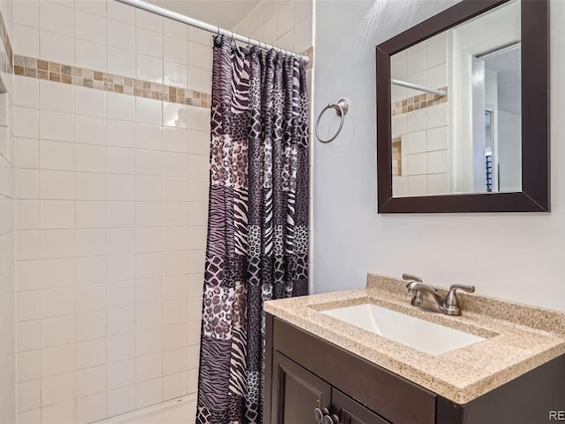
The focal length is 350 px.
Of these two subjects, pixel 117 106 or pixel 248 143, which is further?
pixel 117 106

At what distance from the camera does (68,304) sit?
210 cm

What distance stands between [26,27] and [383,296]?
231 centimetres

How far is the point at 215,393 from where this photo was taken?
1500 mm

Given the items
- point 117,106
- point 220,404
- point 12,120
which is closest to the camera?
point 220,404

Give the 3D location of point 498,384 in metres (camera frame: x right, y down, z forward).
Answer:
(0.43, 0.34, 0.69)

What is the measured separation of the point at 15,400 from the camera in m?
1.95

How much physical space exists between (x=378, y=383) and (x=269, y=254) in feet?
2.85

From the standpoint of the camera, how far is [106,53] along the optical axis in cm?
219

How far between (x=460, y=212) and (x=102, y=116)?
2.04 meters

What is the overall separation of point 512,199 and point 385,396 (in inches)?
25.4

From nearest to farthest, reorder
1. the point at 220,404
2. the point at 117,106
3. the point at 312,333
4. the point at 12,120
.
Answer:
1. the point at 312,333
2. the point at 220,404
3. the point at 12,120
4. the point at 117,106

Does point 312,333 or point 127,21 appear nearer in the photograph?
point 312,333

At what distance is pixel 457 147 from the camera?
1.16m

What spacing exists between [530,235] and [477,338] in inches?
12.6

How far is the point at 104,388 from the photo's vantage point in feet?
7.18

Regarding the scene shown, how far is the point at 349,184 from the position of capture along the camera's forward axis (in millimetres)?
1581

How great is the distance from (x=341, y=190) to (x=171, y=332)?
1.57m

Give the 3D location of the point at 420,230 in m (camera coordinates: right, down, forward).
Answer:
(0.50, 0.07, 1.26)

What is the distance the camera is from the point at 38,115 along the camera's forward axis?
2.01m

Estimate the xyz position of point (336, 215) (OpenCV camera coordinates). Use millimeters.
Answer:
(255, 16, 1652)

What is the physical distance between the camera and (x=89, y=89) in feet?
7.02

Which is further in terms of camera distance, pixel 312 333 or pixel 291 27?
pixel 291 27
